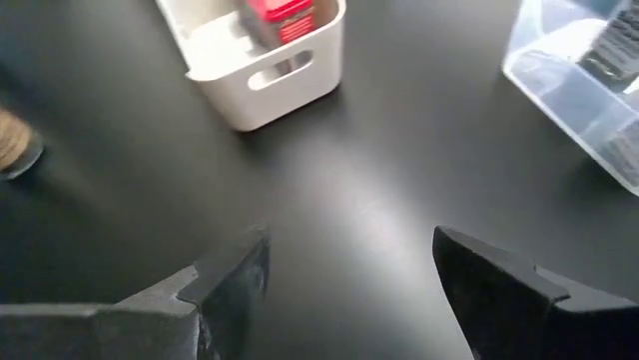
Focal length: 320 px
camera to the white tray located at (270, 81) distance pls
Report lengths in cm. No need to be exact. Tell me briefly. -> Roughly 27 centimeters.
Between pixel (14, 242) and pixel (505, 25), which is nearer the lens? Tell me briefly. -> Pixel (14, 242) is nearer the lens.
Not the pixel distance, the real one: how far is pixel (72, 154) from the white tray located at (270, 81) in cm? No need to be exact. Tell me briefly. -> Approximately 23 centimeters.
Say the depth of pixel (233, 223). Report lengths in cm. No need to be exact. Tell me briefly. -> Roughly 28 centimeters.
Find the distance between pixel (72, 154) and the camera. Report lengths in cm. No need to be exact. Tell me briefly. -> Its depth is about 34 centimeters.
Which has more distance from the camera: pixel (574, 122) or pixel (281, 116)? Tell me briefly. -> That would be pixel (281, 116).
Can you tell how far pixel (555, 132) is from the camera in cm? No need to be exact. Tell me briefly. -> Looks like 28 centimeters.
